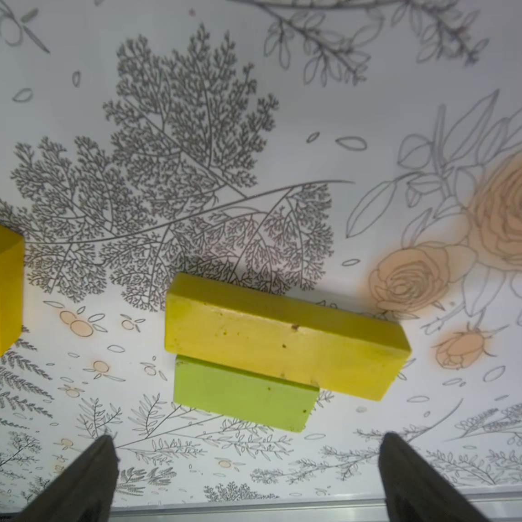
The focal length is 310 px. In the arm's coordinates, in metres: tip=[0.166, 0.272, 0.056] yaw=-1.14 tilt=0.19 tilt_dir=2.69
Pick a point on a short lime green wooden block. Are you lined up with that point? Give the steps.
Short lime green wooden block: pixel (216, 388)
Going straight down, the gripper lands at: (257, 367)
Offset right in the picture ≈ -0.017 m
Offset up in the picture ≈ -0.014 m
Picture right, in the arm's axes = (cos(yaw), sin(yaw)) = (cos(-1.14), sin(-1.14)) = (0.418, -0.909)
Picture up, in the arm's axes = (-sin(yaw), cos(yaw)) = (0.909, 0.418)
Move = offset right · picture right + offset up · picture up = -0.017 · (0.418, -0.909) + (-0.014) · (0.909, 0.418) = (-0.020, 0.010) m
New position = tip + move = (0.166, 0.272) + (-0.020, 0.010) = (0.146, 0.282) m
Length of the move = √((-0.020)² + 0.010²) = 0.022 m
Lined up (within 0.02 m)? 0.022 ≥ 0.02, so no
